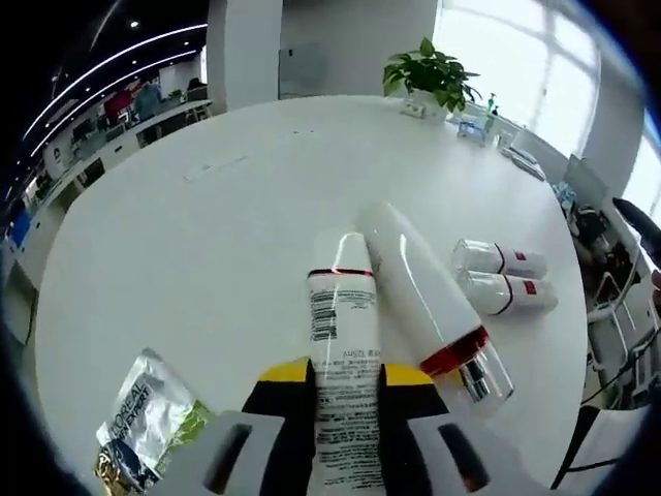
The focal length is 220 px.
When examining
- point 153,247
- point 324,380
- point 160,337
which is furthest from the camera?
point 153,247

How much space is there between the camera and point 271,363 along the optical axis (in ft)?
0.39

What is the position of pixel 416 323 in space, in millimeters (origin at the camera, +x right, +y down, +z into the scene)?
(44, 36, 118)

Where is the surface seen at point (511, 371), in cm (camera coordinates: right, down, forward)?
(13.6, 8.7, 11.6)

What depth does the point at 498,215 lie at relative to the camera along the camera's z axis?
0.848ft

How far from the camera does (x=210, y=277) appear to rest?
0.510ft

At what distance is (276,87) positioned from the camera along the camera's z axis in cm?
191.4

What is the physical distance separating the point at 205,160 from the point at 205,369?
0.35m

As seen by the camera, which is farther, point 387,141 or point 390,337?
point 387,141

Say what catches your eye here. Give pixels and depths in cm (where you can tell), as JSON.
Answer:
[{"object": "potted plant", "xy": [432, 74]}, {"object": "white table", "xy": [186, 238], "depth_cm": 18.1}, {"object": "white tube", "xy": [341, 351], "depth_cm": 9.6}]

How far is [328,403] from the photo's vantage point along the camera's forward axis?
8.3 centimetres

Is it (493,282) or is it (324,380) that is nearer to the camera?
(324,380)

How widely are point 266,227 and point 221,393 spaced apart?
0.15 meters

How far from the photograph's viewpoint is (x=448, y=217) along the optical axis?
23.4cm

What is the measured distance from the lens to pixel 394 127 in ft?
1.62

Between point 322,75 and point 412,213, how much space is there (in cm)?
304.6

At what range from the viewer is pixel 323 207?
22.2cm

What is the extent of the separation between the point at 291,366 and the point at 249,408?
0.03 metres
